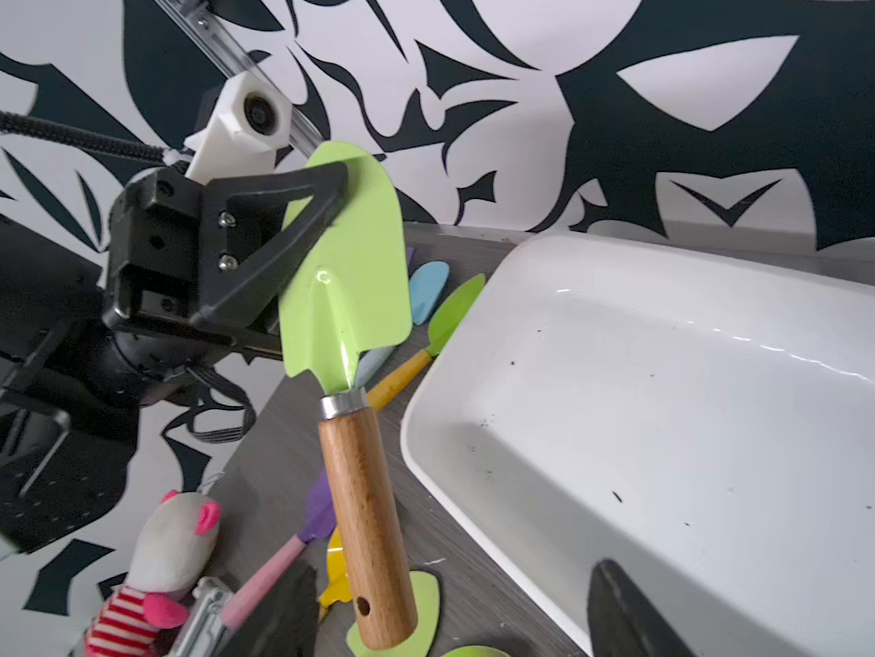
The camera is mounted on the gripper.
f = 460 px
The left/right gap between the gripper fingers and the wooden handle seen at (x=366, y=528) measures 3.4 cm left.
The hand-frame displacement from the fingertips to the flat green blade seen at (x=351, y=256) is 4.4 cm left, 2.7 cm up and 10.8 cm forward.
The approach depth from the fingertips to the silver collar seen at (x=344, y=406) is about 7.7 cm.
Measured left/right from the fingertips, the silver collar seen at (x=344, y=406) sits 4.4 cm left.
